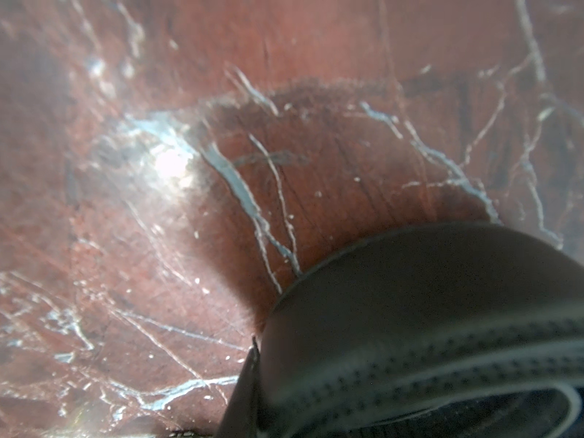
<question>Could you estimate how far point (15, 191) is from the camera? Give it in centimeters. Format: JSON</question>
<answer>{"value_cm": 6.0}</answer>
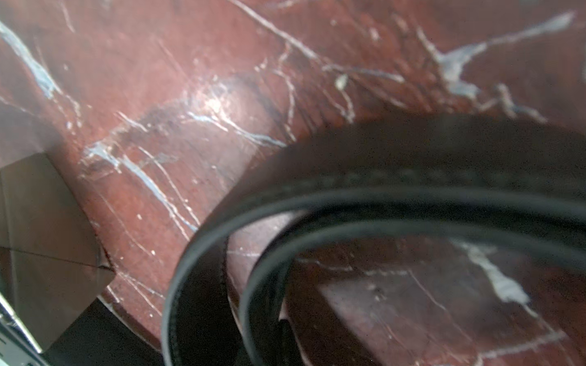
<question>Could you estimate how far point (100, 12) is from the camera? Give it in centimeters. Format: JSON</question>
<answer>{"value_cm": 7.5}</answer>
